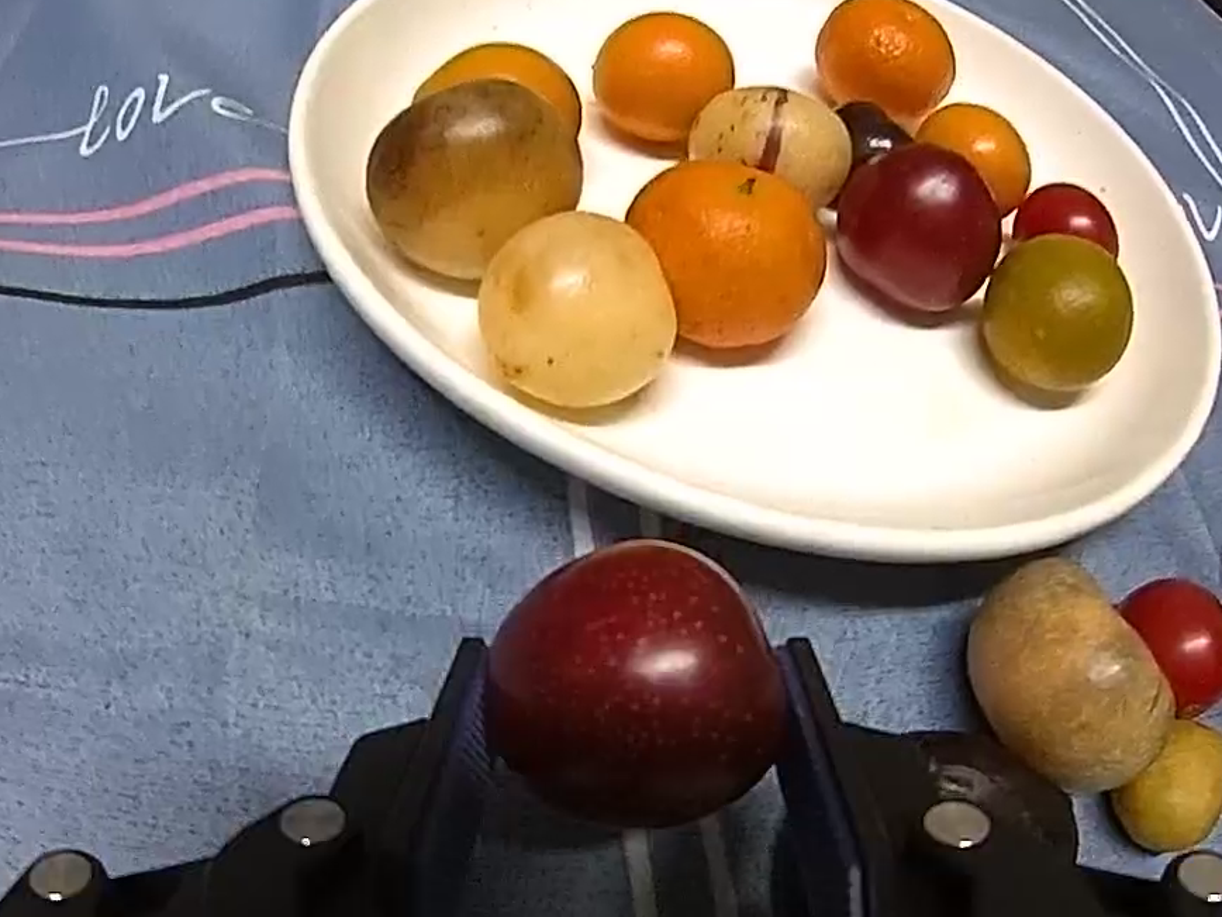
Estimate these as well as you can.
I'm curious, is the dark red plum at (639, 681) wider than 3 in? Reply YES or NO.
NO
To get the brown pear-like fruit at (1069, 674) over to the dark red plum at (639, 681), would it have to go right or left in the image?
left
In the wrist camera image, does the white plate at (914, 476) need to be moved right or left to be at the dark red plum at (639, 681)?
left
Imagine someone sliding the red tomato at (1181, 645) over to the dark red plum at (639, 681). Right or left, in the image?
left
Measured from the camera, is the red tomato at (1181, 645) closer or farther than the dark red plum at (639, 681)?
farther
hey, quick one: if someone slid the white plate at (914, 476) over to the dark red plum at (639, 681), would it be getting closer to the camera or farther from it?
closer
